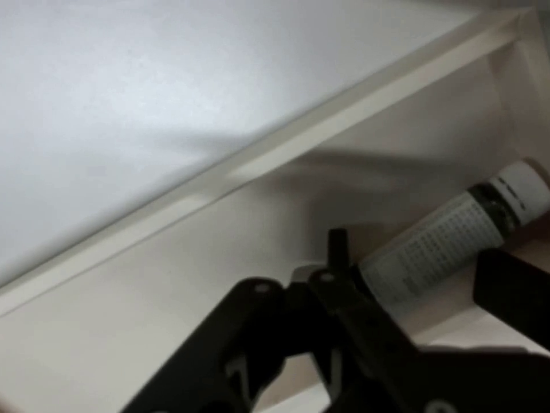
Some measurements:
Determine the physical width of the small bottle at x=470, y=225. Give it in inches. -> 0.9 inches
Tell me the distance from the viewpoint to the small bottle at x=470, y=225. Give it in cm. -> 15.4 centimetres
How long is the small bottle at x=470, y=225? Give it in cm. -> 7.6 centimetres
